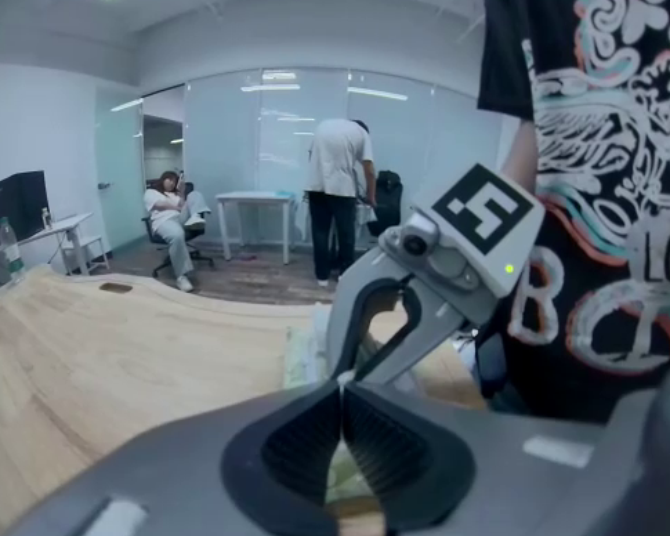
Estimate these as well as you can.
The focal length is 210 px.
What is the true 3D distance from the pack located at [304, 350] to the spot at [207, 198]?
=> Just about 11.2 feet.
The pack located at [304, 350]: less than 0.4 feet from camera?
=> No.
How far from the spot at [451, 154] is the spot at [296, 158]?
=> Roughly 6.9 feet in a straight line.
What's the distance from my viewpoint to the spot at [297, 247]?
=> 9.4 feet or so.
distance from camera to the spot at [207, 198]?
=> Looks like 9.2 feet.
